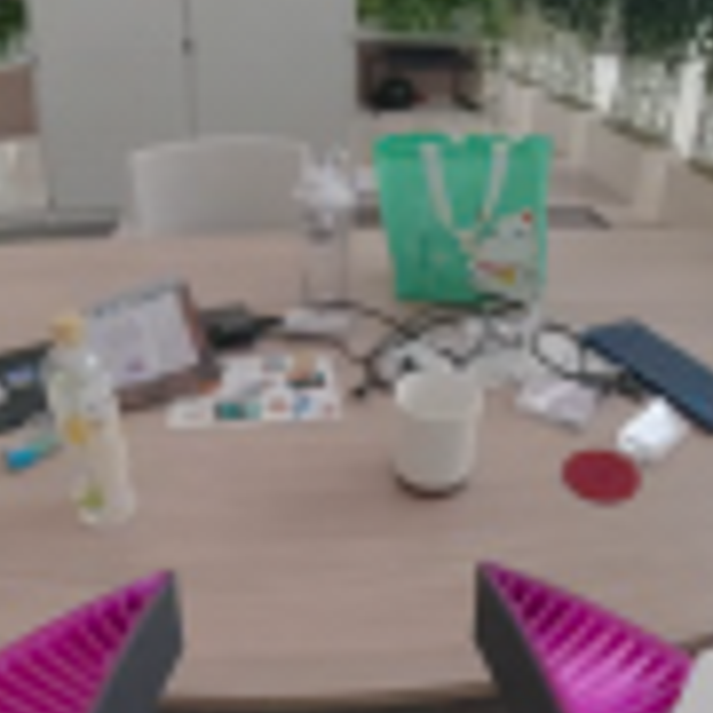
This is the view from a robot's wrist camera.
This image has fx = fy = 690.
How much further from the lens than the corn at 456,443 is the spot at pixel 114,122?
I don't see the corn anywhere in the frame.

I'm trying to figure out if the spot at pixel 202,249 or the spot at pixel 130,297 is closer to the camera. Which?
The nearer one is the spot at pixel 130,297.

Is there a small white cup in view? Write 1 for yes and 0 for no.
1

